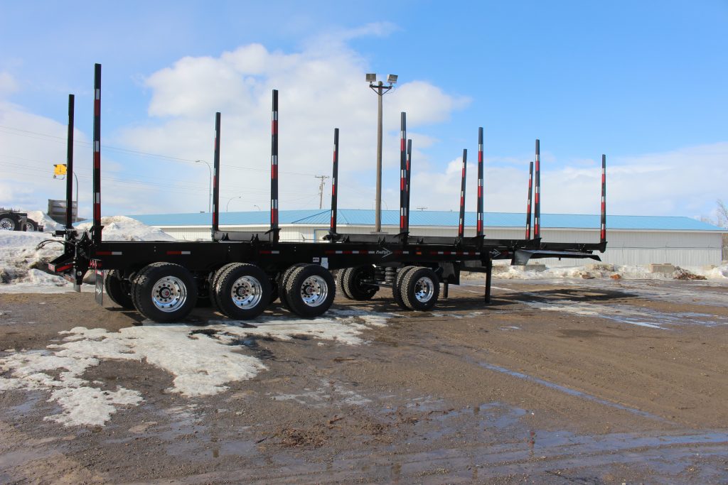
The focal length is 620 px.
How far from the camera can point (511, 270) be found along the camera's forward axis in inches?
1191

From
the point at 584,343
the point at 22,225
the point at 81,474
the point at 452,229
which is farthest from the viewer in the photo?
the point at 452,229

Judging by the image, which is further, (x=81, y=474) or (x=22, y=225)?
(x=22, y=225)

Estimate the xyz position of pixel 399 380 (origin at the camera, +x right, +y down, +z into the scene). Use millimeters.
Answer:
(398, 1569, 7012)

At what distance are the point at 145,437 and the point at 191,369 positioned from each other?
2207 mm

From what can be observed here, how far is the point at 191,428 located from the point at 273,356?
2.95 meters

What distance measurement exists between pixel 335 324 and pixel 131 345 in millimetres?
3847

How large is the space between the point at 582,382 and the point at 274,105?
7.78 metres

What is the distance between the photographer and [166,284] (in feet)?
34.8

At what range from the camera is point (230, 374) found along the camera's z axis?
696 cm

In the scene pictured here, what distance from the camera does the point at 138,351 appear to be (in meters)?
8.05

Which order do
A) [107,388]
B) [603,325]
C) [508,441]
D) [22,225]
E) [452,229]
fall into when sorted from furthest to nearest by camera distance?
[452,229] → [22,225] → [603,325] → [107,388] → [508,441]

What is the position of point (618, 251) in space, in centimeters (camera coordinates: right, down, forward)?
(1890, 63, 4606)

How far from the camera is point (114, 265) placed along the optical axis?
34.8ft

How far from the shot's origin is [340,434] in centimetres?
512

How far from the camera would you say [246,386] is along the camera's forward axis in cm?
653

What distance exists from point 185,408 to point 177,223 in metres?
50.7

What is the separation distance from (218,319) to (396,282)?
13.5 feet

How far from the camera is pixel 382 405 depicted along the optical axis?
19.7ft

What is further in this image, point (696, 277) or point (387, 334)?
point (696, 277)

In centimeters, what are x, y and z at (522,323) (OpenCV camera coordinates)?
(306, 156, 1195)

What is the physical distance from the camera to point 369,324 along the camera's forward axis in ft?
37.3

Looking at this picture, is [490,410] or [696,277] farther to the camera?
[696,277]
